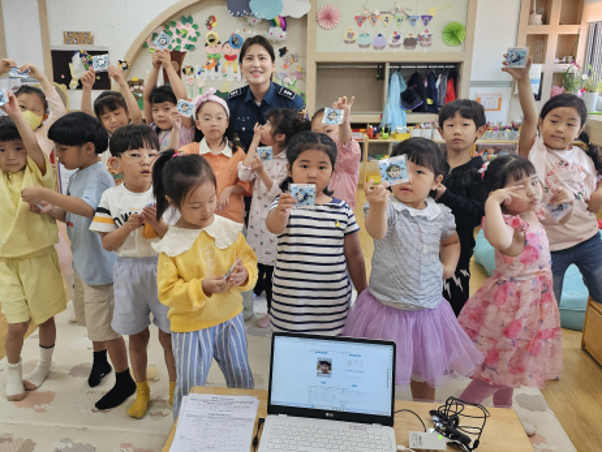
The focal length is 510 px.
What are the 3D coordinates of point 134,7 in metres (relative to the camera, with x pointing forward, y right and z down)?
(5.75, -1.93, -2.55)

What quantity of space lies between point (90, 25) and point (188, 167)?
523cm

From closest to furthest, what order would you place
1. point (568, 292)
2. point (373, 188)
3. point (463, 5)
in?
point (373, 188)
point (568, 292)
point (463, 5)

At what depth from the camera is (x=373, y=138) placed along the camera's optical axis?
19.7 feet

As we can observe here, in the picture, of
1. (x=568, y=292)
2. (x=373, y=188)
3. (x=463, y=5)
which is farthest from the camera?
(x=463, y=5)

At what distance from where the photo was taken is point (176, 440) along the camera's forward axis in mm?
1322

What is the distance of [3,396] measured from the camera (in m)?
2.29

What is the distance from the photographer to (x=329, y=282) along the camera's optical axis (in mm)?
1816

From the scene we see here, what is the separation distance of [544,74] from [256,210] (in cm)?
502

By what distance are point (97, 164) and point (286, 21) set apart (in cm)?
442

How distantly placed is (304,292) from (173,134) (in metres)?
1.20

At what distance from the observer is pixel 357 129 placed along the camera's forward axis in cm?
638

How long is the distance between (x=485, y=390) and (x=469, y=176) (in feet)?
2.77

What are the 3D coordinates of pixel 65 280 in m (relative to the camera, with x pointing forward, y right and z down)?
(3.30, -1.54, 0.36)

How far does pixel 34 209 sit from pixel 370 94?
16.5ft

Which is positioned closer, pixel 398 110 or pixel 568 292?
pixel 568 292

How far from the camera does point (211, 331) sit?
1.67 metres

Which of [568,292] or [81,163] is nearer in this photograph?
[81,163]

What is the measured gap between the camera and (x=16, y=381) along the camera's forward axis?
7.47 ft

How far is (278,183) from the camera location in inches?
95.4

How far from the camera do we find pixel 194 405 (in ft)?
4.71

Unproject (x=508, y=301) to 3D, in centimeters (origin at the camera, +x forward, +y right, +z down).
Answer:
(194, 76, 27)

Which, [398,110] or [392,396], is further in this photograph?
[398,110]
